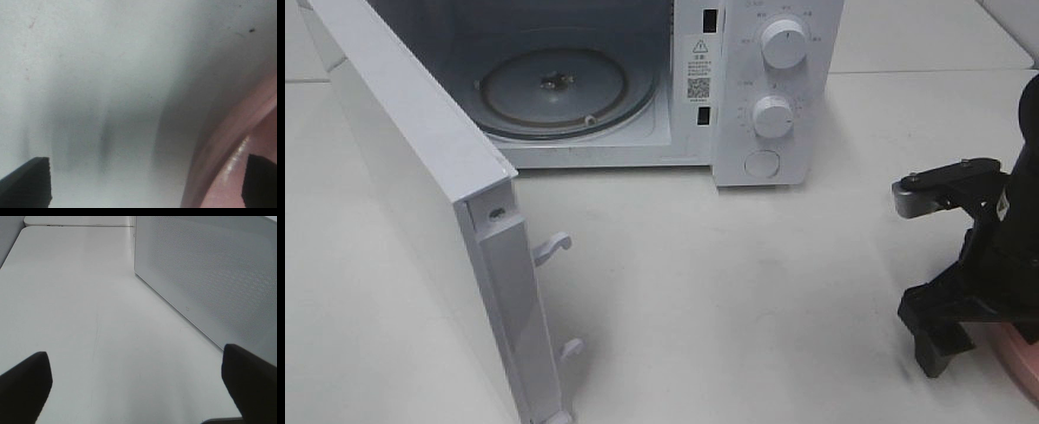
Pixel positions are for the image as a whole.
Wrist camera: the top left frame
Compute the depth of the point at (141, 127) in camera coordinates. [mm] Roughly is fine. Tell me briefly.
That's 133 millimeters.

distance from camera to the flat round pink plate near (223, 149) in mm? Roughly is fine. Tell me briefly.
Around 135 millimeters.

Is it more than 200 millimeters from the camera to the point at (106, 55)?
no

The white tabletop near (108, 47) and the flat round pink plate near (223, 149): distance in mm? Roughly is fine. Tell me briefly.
Somewhere around 73 millimeters.

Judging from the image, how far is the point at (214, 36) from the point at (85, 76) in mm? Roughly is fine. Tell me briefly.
The distance is about 58 millimeters.

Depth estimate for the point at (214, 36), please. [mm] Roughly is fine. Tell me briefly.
I'd say 120 millimeters.

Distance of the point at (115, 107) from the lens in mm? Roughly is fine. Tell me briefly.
129 millimeters.

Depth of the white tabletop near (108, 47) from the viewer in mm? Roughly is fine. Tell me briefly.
120 millimeters or so.

